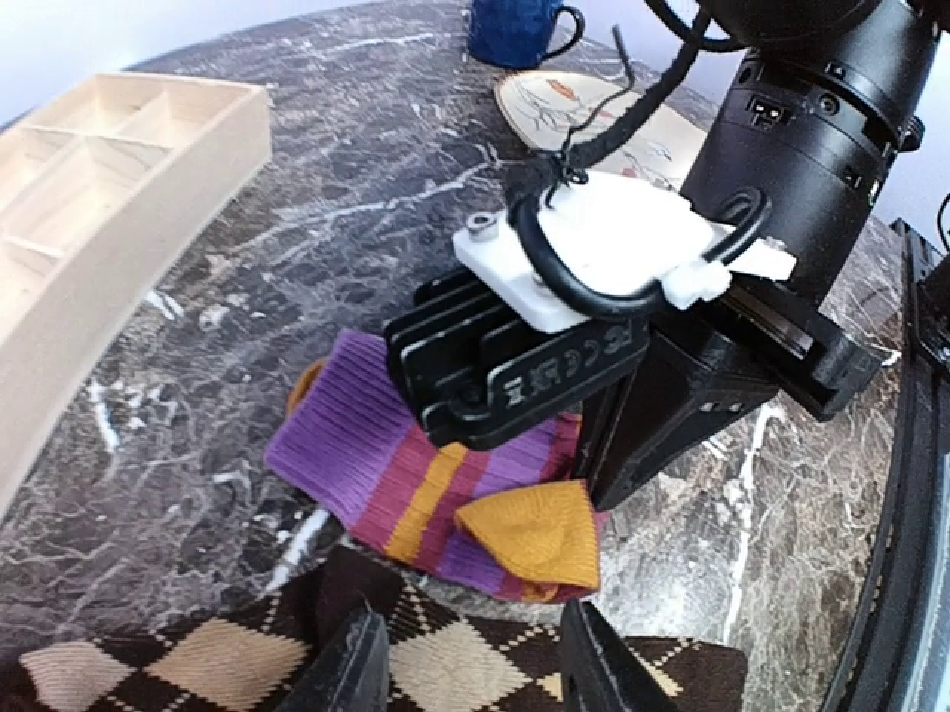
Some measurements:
Prompt: Give the two-axis move, ignoring depth, that centers the gripper on the fabric at pixel (239, 660). [centimeters] Roughly is fine. Digits only. Positive means right and down.
Response: (-7, 6)

Prompt: Give the two-axis move, ignoring depth, that centers the gripper on the wooden divided tray at pixel (120, 169). [centimeters] Roughly is fine. Digits only. Count right and down as positive.
Response: (-19, -9)

Prompt: Along the approach axis only, how far from the fingertips to the fabric at pixel (239, 660), in centimeters? Roughly is fine. Digits only.
Response: 2

Prompt: fingertips to the wooden divided tray at pixel (120, 169), forward component along the tool axis only, in centimeters? Roughly is fine. Digits only.
Response: 19

